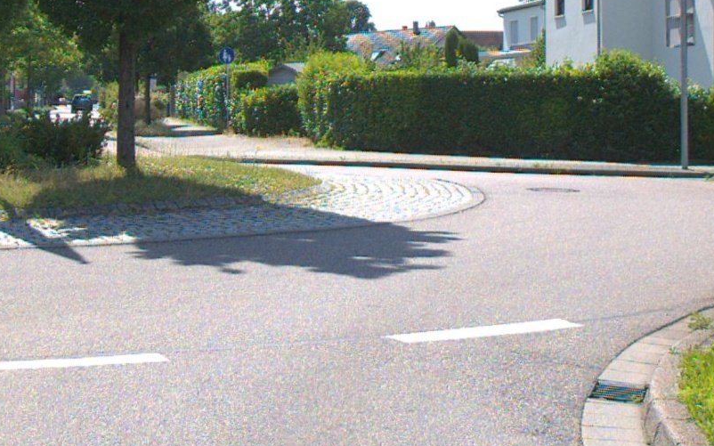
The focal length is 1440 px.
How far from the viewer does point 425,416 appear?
7.29 metres

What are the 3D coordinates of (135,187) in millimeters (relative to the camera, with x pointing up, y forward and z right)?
(412, 17616, -2734)

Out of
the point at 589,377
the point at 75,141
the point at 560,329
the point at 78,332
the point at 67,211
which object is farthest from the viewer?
the point at 75,141

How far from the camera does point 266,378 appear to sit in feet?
26.5

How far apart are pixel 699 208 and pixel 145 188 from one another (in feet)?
23.9

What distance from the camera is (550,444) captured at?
6789 millimetres

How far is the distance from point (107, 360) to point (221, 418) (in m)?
1.61

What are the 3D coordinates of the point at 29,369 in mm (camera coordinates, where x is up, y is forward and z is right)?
(-794, 8090, -1852)

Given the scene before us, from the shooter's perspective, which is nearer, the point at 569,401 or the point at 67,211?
the point at 569,401

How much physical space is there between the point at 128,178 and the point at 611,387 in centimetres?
1096

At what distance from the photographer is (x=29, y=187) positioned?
56.3 feet

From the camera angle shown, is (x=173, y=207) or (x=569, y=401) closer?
(x=569, y=401)

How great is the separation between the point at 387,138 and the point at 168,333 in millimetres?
28591

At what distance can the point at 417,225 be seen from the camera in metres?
16.1

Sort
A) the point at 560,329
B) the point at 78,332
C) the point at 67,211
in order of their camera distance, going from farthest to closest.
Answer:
the point at 67,211
the point at 560,329
the point at 78,332

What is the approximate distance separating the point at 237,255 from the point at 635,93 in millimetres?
22876

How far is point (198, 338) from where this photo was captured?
9.05 metres

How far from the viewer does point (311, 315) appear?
10145mm

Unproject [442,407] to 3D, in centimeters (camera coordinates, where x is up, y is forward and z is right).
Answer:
(-90, 750, 43)

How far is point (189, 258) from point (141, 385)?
5.14 meters

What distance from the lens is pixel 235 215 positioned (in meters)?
16.3

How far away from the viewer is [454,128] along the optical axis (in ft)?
119

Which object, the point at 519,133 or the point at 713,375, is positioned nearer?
the point at 713,375
